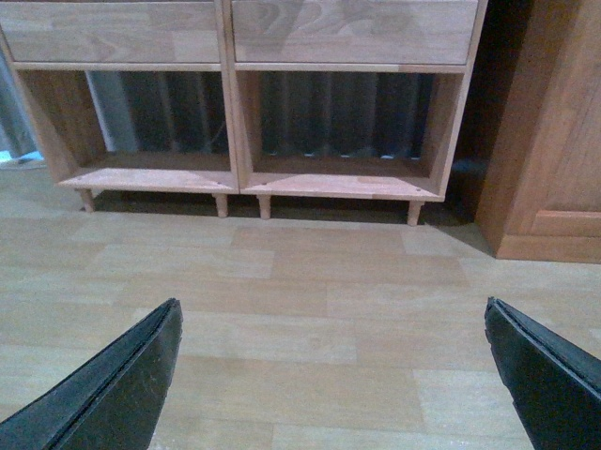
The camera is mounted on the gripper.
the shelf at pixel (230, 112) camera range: 985 mm
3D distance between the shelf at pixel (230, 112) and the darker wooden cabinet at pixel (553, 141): 780 mm
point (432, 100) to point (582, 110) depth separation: 283 mm
